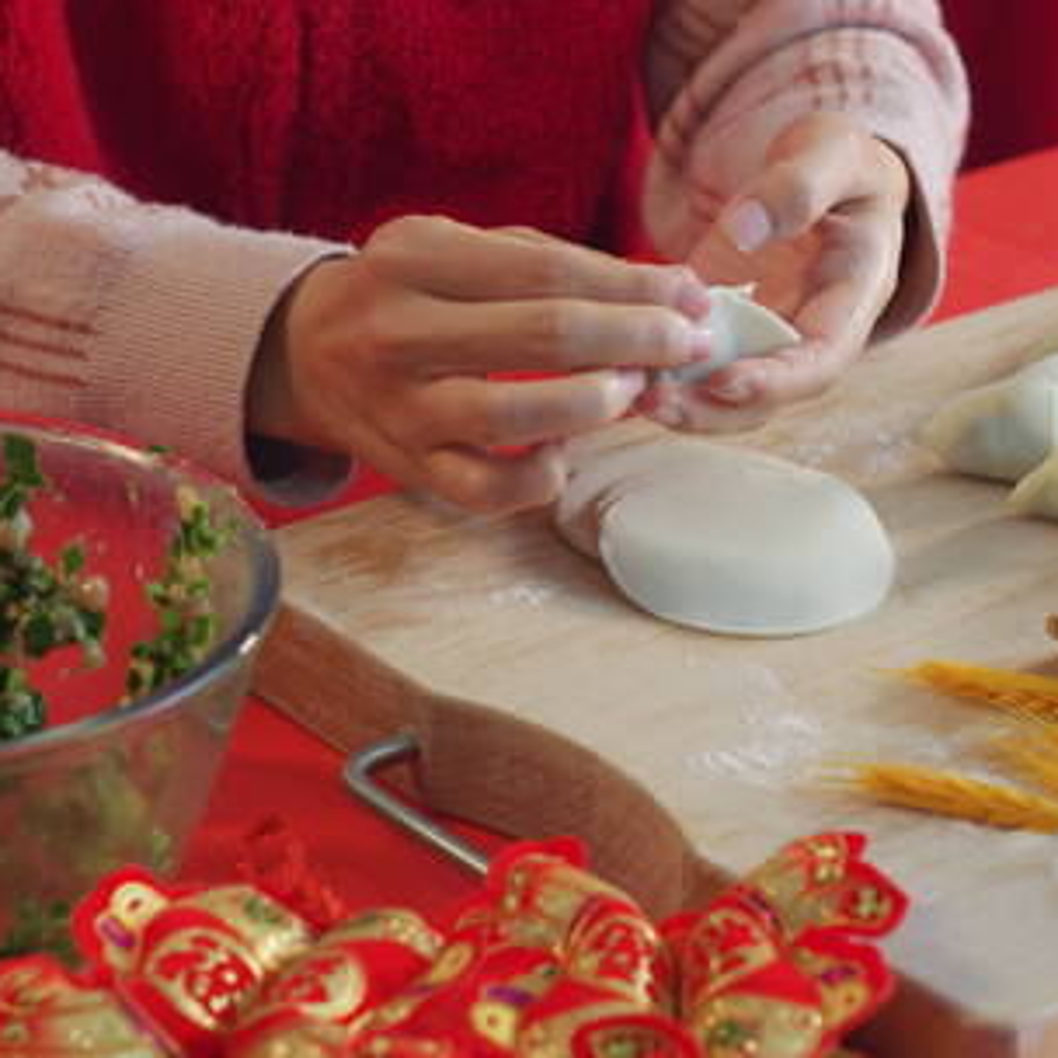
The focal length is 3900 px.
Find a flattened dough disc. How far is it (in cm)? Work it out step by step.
Pixel: (729, 537)
Opposite edges: (562, 499), (892, 575)
Span in the image = √((892 − 562)² + (575 − 499)²) = 339 px
Real span ≈ 11.0 cm
Distance = focal length × real span / span in the image = 3900 × 11.0 / 339 = 126.5 cm
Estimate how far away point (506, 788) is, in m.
1.199
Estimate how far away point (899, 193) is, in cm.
141.0
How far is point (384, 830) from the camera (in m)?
1.191
